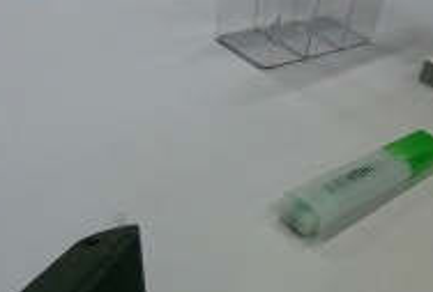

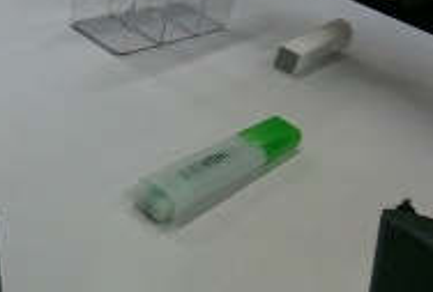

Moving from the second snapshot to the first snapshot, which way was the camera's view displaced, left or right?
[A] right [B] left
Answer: B
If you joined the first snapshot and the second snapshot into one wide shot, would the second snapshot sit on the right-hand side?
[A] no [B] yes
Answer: B
